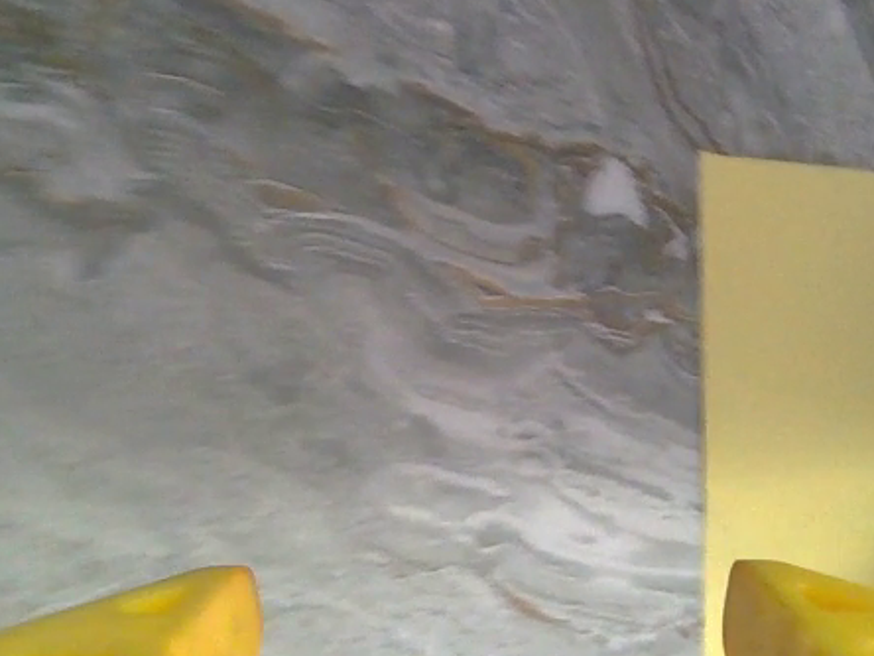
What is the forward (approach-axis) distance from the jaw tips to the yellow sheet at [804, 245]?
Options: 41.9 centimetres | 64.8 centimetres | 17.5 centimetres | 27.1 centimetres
17.5 centimetres
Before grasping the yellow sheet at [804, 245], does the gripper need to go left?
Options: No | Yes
No
